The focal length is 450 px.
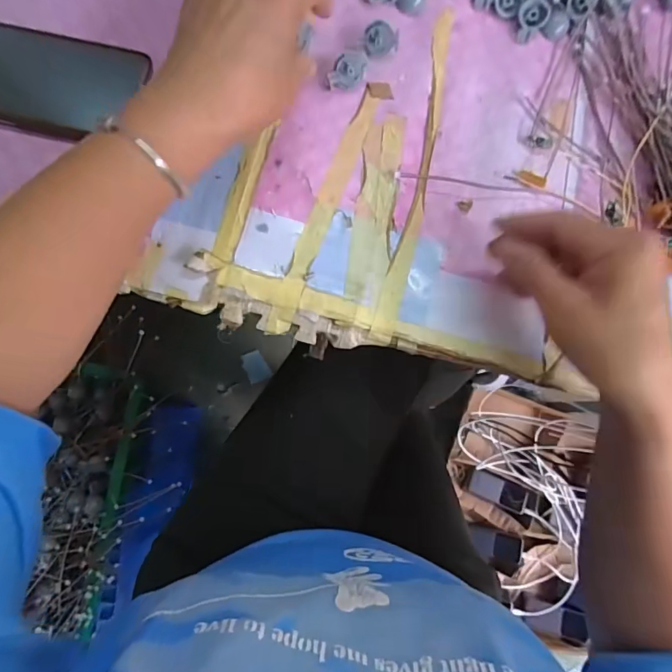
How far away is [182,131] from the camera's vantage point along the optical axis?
0.837 ft

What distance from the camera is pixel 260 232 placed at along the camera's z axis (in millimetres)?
340

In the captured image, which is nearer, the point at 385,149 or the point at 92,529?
the point at 385,149

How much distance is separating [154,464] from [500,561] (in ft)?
2.37

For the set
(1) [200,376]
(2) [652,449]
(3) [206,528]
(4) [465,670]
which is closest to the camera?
(4) [465,670]

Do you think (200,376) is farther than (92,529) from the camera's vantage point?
Yes

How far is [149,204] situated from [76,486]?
19.11 inches

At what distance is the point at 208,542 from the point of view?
1.352 feet

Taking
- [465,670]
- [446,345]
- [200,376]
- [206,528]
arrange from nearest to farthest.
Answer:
[465,670] → [446,345] → [206,528] → [200,376]

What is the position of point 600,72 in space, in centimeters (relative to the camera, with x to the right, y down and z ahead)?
(22.3, -22.3, 37.9)

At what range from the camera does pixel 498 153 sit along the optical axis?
1.213 feet

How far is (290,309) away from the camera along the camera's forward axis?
0.33 metres

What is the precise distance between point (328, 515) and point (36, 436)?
272 millimetres

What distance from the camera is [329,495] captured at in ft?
1.45

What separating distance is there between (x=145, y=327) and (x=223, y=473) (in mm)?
287

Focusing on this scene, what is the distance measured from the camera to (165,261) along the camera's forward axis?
0.33 m

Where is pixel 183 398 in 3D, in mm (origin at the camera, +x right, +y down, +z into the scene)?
(-339, 140, 996)

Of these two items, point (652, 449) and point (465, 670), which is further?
point (652, 449)

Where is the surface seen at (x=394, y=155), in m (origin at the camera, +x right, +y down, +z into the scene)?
(0.046, -0.143, 0.354)

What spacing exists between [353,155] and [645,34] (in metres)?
0.28

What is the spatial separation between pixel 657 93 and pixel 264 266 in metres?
0.35

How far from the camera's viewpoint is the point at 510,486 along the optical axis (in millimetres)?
972

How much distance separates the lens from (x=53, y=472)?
1.892 feet
